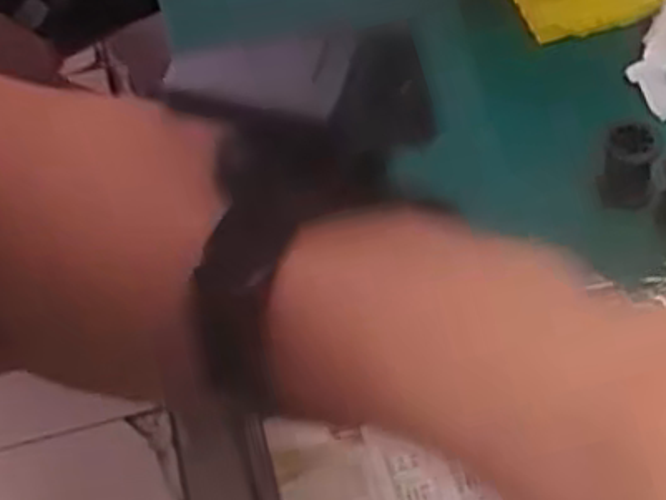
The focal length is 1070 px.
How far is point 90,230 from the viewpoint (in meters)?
0.332

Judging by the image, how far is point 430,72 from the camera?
0.576m

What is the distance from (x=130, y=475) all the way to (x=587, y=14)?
884mm

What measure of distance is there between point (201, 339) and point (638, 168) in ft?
0.740

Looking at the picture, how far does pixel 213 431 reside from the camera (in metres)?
1.268

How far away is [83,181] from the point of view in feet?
1.096

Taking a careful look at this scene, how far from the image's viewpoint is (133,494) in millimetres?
1238

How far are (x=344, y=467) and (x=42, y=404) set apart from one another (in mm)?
968

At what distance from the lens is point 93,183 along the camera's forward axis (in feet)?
1.092

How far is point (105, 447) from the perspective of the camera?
127.9 cm

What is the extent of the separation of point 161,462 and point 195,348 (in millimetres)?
960

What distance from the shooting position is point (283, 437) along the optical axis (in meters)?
0.415

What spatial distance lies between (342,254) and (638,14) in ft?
1.109

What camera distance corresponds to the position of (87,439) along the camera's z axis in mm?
1287

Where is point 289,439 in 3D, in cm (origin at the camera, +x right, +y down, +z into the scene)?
(-1.6, 7.3, 41.5)

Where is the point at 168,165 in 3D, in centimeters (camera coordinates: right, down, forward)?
(-4.6, -2.4, 32.1)

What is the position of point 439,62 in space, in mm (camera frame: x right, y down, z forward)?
(57, -99, 573)
